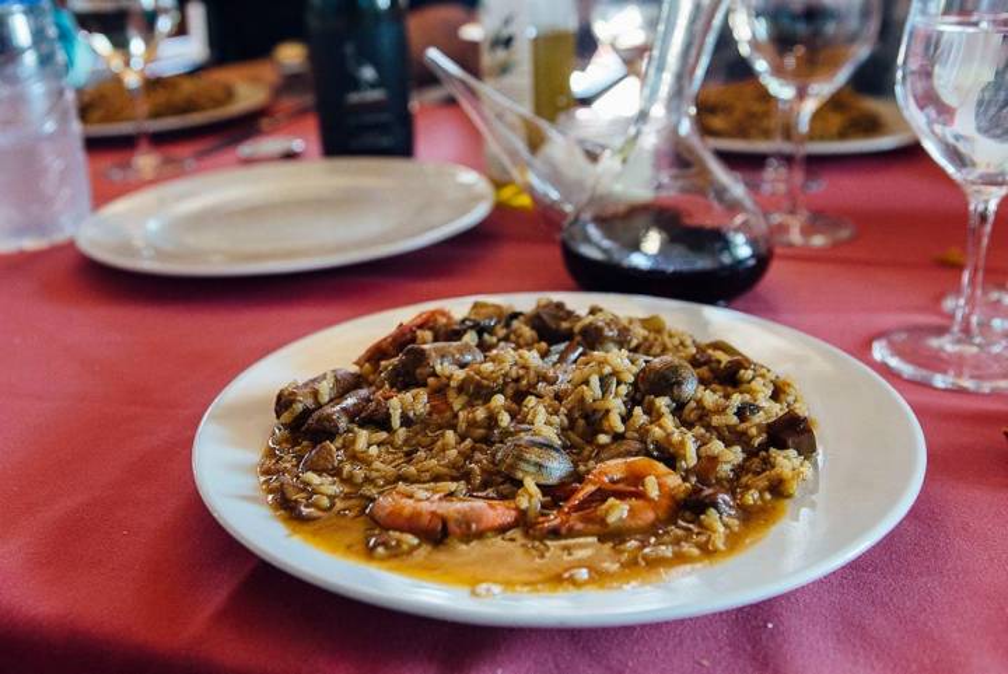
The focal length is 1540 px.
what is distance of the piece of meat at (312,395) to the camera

Around 61.2 centimeters

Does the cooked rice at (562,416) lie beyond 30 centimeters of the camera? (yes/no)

Yes

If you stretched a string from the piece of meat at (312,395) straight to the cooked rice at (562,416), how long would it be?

Around 10.1 centimeters

